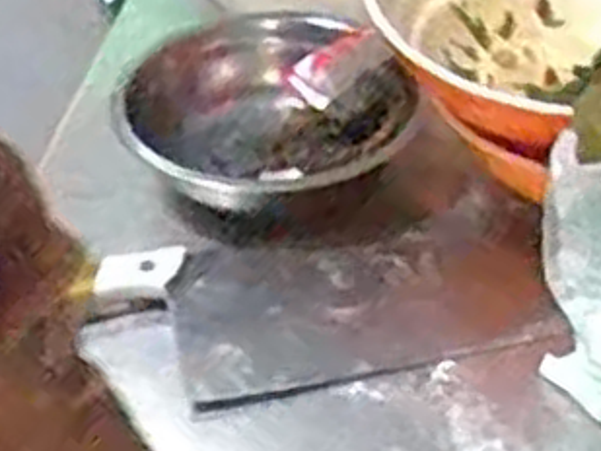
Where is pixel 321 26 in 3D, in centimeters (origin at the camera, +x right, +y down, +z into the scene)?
(1.2, -11.2, 72.9)

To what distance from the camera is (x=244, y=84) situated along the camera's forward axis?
713 mm

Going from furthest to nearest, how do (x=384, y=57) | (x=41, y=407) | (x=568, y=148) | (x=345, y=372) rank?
(x=384, y=57)
(x=345, y=372)
(x=568, y=148)
(x=41, y=407)

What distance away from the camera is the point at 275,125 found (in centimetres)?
70.4

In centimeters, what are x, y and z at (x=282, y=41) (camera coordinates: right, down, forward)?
(-1.0, -10.3, 72.5)

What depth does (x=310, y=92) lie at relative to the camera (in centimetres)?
69.3

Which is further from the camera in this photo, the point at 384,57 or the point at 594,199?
the point at 384,57

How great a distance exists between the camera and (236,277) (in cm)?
62.2

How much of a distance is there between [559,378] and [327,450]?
0.106 m

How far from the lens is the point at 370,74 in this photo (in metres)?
0.712

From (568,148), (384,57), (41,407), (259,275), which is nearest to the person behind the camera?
(41,407)

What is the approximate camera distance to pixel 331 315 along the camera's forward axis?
60.3 cm

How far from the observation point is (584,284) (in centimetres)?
51.7

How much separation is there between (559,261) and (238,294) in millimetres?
165

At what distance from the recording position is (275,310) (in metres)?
0.603

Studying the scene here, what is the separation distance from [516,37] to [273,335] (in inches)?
8.20

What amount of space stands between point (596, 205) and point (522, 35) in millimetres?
183

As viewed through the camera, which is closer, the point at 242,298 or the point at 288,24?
the point at 242,298

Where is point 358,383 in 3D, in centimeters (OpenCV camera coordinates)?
(2.6, 7.0, 56.5)

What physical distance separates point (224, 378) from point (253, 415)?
23 mm

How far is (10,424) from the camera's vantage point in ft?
0.933

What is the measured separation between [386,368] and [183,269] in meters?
0.113

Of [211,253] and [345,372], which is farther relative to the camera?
[211,253]
